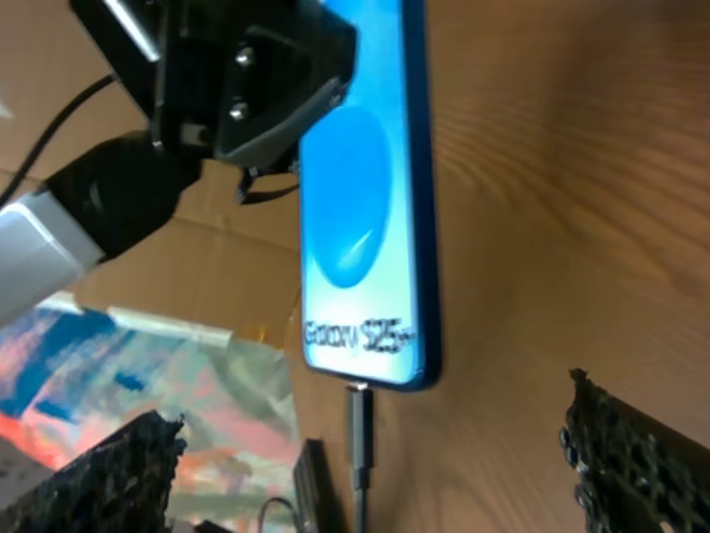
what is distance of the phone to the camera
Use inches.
5.1 inches
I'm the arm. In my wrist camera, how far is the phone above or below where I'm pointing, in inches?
Up 1.6 inches
